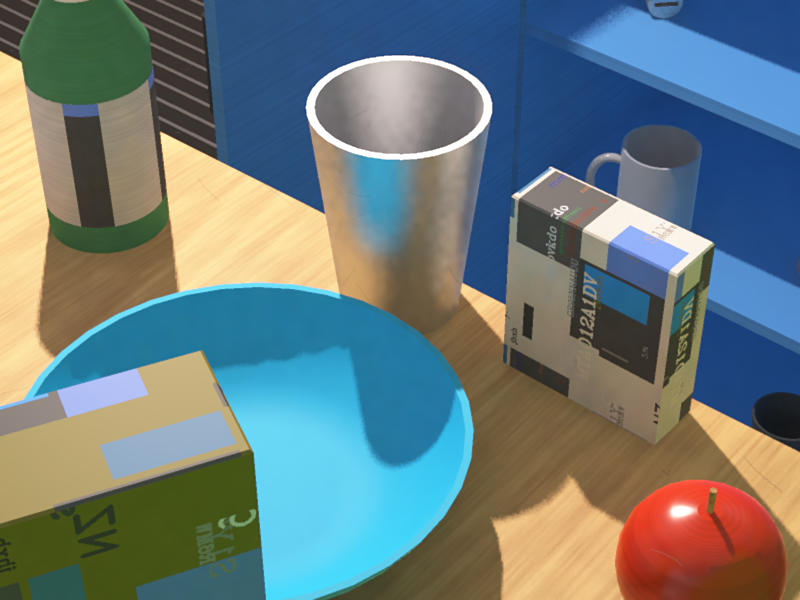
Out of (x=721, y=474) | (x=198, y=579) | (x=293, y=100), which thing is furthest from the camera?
(x=293, y=100)

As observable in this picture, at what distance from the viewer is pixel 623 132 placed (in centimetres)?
204.4

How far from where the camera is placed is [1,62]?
2.931ft

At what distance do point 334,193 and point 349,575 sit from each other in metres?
0.162

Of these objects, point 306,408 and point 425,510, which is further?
point 306,408

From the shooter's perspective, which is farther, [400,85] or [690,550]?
[400,85]

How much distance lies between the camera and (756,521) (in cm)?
57.2

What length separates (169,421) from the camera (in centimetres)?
41.6

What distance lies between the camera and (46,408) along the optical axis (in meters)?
0.420

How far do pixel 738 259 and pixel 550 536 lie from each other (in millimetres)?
1267

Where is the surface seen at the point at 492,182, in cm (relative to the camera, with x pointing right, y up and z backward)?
(10.4, 13.3, -188.2)

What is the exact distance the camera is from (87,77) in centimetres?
70.7

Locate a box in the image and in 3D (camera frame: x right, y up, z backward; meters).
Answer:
(605,303), at (0.080, -0.001, -0.648)

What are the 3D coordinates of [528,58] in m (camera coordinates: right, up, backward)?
(0.139, 0.262, -1.810)

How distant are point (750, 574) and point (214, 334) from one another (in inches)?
9.73

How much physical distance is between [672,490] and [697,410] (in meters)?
0.110

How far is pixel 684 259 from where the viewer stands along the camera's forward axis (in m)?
0.622

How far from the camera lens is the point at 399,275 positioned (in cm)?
69.5
